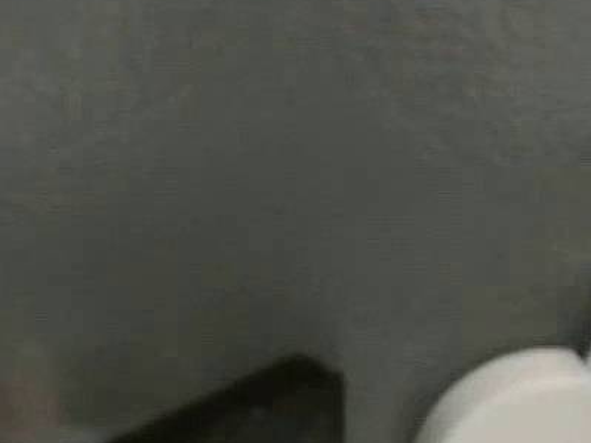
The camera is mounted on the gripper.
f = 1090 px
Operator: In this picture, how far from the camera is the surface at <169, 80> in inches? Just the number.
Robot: 4.7
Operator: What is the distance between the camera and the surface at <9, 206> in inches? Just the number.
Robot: 4.8
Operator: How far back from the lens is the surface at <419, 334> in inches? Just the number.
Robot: 5.3
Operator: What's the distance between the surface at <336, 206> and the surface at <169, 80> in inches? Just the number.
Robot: 1.0
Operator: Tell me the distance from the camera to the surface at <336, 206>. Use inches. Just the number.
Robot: 5.0
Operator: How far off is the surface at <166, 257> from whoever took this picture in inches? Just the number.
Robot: 5.0
